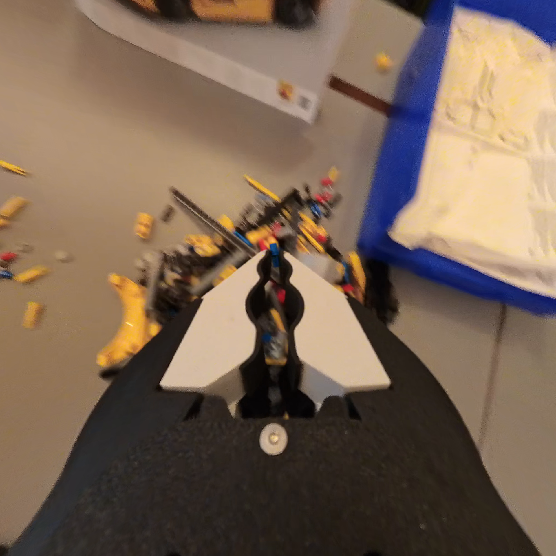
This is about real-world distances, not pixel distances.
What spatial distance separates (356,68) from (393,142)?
0.464 feet

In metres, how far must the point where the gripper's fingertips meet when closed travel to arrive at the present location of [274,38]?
0.211

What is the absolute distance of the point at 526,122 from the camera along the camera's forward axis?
0.746ft

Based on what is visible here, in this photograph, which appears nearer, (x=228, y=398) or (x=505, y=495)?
(x=228, y=398)

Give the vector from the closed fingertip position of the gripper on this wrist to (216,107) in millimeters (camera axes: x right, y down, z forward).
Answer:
(-66, -170, 101)

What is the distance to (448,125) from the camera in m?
0.221

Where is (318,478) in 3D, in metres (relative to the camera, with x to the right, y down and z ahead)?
(0.008, 0.038, 0.044)

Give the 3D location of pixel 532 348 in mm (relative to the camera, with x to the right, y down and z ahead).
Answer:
(283, 79, 260)

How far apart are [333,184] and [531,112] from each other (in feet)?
0.651

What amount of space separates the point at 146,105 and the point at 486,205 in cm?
34.3

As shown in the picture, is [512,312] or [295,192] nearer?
[295,192]

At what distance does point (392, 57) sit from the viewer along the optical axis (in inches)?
11.98

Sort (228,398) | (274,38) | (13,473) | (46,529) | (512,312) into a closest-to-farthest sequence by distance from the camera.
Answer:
(46,529)
(228,398)
(13,473)
(274,38)
(512,312)

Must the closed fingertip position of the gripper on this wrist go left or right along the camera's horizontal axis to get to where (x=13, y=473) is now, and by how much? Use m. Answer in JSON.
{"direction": "left", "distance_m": 0.195}

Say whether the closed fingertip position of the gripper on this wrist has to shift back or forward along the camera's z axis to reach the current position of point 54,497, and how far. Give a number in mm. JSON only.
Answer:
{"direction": "back", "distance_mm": 108}

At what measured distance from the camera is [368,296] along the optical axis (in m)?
0.225

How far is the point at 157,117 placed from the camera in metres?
0.241

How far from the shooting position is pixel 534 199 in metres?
0.208

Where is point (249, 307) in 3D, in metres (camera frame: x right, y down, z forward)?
(-0.011, 0.011, 0.092)

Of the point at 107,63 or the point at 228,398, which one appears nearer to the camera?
the point at 228,398

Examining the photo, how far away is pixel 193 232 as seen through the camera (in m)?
0.225

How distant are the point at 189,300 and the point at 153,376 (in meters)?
0.133

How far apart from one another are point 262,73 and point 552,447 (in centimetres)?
49.2

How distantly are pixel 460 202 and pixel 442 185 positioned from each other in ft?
0.072

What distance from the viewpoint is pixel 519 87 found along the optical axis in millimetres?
232

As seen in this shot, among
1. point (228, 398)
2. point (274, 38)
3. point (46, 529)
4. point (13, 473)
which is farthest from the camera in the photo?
point (274, 38)

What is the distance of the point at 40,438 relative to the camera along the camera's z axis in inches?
7.03
